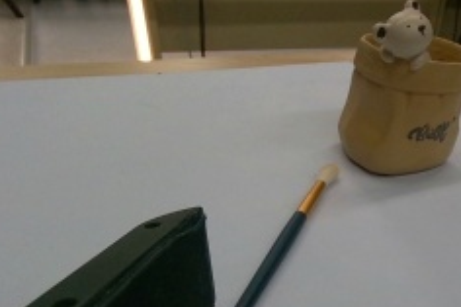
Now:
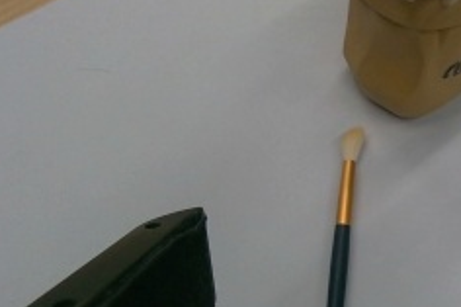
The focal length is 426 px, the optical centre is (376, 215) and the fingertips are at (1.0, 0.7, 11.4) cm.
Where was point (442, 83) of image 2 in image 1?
[406, 142]
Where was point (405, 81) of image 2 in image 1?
[377, 131]
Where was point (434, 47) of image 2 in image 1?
[402, 106]
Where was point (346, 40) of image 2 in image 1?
[341, 116]
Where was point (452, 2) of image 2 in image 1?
[417, 68]
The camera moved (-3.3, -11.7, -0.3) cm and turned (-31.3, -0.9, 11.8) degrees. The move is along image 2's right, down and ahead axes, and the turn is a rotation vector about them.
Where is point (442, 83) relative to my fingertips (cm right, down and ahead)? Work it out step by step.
Match in image 1: (406, 142)
Lens distortion: small
With the camera's turn undone = (406, 142) rotated by (31.3, 0.9, -11.8) degrees = (373, -162)
Shift in y = -162 - 83 = -245 px
Pixels from centre = -162 - 215 = -377 px
Depth = (focal length * move down - pixels from centre * move ahead) / shift = (426 * (-11.7) - (-377) * (-0.3)) / (-245) = (-4984.2 - 113.1) / (-245) = -5097.3 / (-245) = 20.8 cm
Right of the camera = (x - centre x) * depth / focal length = (442 - 376) * 20.8 / 426 = 3.2 cm
Down from the camera = (y - centre y) * depth / focal length = (83 - 215) * 20.8 / 426 = -6.4 cm
Offset = (right, down, depth) - fingertips = (3.2, -6.4, 20.8) - (1.0, 0.7, 11.4) = (2.2, -7.1, 9.4) cm
Is that point where the fingertips would close? no
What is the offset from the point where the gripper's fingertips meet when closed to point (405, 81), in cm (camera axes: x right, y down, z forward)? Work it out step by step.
Match in image 1: (377, 131)
Lens distortion: small
With the camera's turn undone = (377, 131) rotated by (31.3, 0.9, -11.8) degrees = (333, -171)
Shift in y = -171 - 81 = -252 px
Pixels from centre = -171 - 215 = -386 px
Depth = (focal length * move down - pixels from centre * move ahead) / shift = (426 * (-11.7) - (-386) * (-0.3)) / (-252) = (-4984.2 - 115.8) / (-252) = -5100 / (-252) = 20.2 cm
Right of the camera = (x - centre x) * depth / focal length = (405 - 376) * 20.2 / 426 = 1.4 cm
Down from the camera = (y - centre y) * depth / focal length = (81 - 215) * 20.2 / 426 = -6.4 cm
Offset = (right, down, depth) - fingertips = (1.4, -6.4, 20.2) - (1.0, 0.7, 11.4) = (0.4, -7.1, 8.8) cm
Is that point where the fingertips would close? no
